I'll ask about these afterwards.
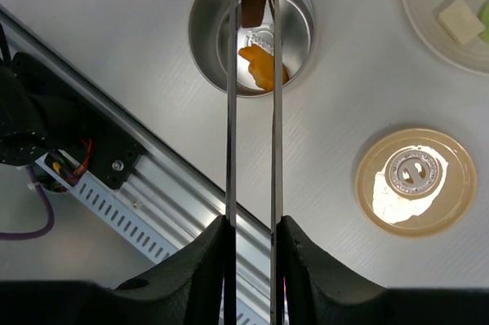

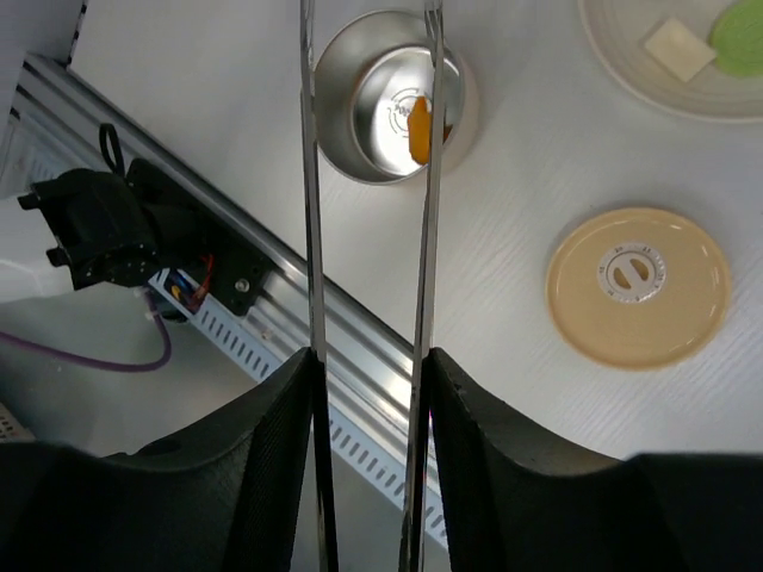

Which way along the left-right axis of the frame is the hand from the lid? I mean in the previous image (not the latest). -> Left
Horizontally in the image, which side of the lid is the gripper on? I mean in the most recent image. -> Left
